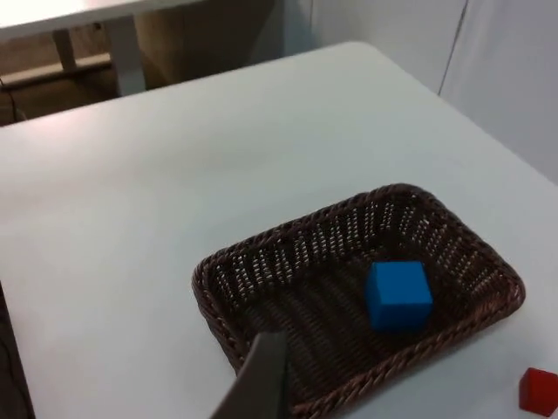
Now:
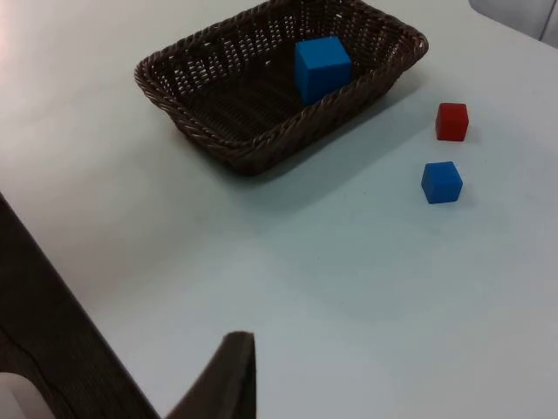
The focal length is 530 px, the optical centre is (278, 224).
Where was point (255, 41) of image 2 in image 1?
[330, 238]
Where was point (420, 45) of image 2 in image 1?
[515, 293]
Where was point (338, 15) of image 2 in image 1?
[425, 220]
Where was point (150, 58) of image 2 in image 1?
[213, 259]
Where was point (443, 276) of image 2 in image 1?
out of view
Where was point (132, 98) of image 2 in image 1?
[187, 274]
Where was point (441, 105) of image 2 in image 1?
[529, 370]
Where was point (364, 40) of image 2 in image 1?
[450, 257]
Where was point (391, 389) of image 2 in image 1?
out of view
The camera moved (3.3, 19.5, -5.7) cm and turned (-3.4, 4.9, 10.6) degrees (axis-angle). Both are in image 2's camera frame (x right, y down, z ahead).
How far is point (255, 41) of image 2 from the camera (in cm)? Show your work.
Same point in image 1: (330, 238)
Lens distortion: small
Corrected for the turn = (330, 238) rotated by (3.4, -4.9, -10.6) degrees = (284, 201)
Shift in y = 201 - 41 = 160 px
Pixels from centre = 201 - 224 = -23 px
Depth = (focal length * move down - pixels from centre * move ahead) / shift = (530 * 19.5 - (-23) * (-5.7)) / 160 = (10335 - 131.1) / 160 = 10203.9 / 160 = 63.8 cm
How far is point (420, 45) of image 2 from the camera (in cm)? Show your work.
Same point in image 1: (515, 293)
Lens distortion: small
Corrected for the turn = (515, 293) rotated by (3.4, -4.9, -10.6) degrees = (467, 221)
Shift in y = 221 - 45 = 176 px
Pixels from centre = 221 - 224 = -3 px
Depth = (focal length * move down - pixels from centre * move ahead) / shift = (530 * 19.5 - (-3) * (-5.7)) / 176 = (10335 - 17.1) / 176 = 10317.9 / 176 = 58.6 cm
